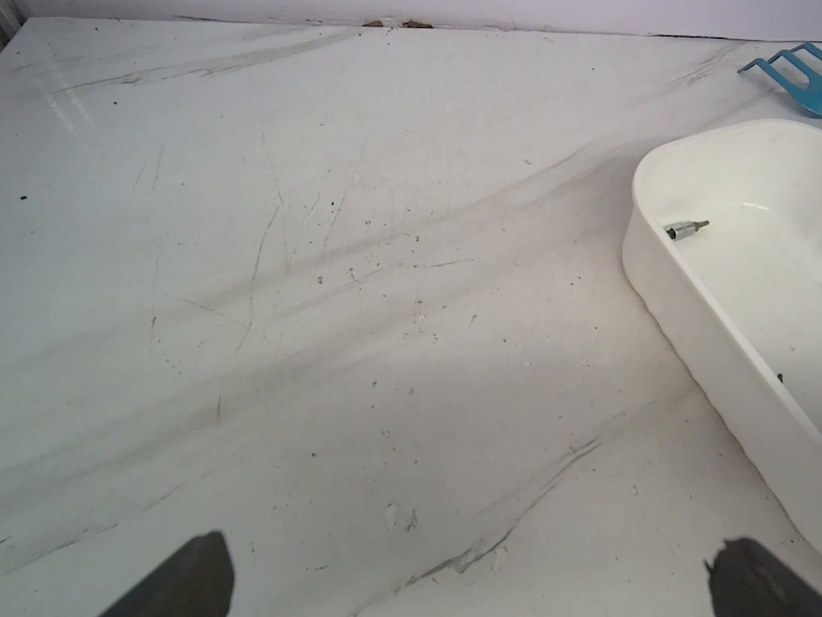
**Operator question: is the plain white plastic storage box at (811, 217) on the right of the gripper? Answer yes or no.**
Yes

**Please estimate how far the plain white plastic storage box at (811, 217) lies ahead of the gripper tips along its pointing axis. In mm, please. Use a full sentence.**
Measured along the approach axis, the fingertips are short of the plain white plastic storage box at (811, 217) by 270 mm.

